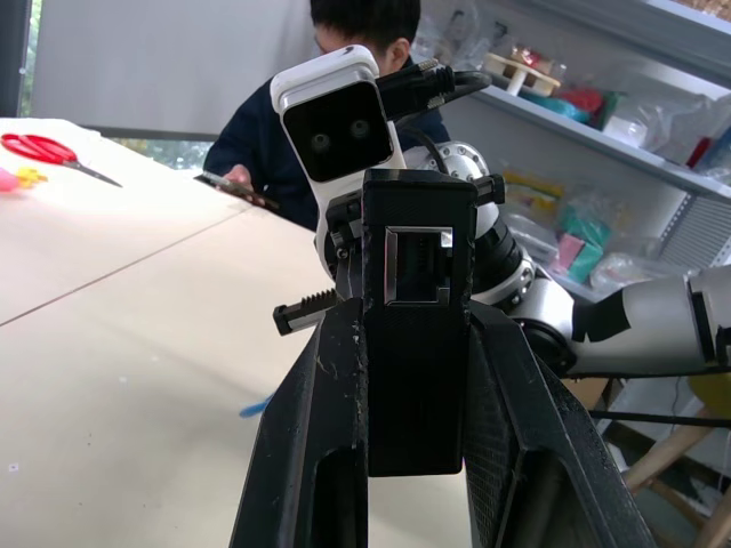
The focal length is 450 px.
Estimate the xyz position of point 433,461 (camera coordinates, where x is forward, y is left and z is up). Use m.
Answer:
(0.090, -0.014, -0.037)

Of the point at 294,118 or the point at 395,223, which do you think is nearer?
the point at 395,223

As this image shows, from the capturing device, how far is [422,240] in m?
0.09

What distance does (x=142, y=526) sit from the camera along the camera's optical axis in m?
0.24

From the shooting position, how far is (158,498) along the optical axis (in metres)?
0.26

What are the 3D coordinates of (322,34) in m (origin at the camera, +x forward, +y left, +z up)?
(0.888, 0.084, 0.476)

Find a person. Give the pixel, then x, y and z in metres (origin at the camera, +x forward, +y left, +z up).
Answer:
(344, 34), at (0.874, 0.040, 0.468)

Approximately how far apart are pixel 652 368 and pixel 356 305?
0.28 metres

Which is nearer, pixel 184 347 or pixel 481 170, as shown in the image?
pixel 481 170

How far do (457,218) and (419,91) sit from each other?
4.28 inches

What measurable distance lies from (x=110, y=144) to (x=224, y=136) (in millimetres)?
288

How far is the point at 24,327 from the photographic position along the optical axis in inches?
13.31

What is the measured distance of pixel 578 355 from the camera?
31.6 centimetres

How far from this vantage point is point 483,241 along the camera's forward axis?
29.7cm

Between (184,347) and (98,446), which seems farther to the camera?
(184,347)

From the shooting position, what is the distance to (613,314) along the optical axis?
0.31 metres

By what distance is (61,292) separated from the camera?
390mm

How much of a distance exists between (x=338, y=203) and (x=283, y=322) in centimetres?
9.7
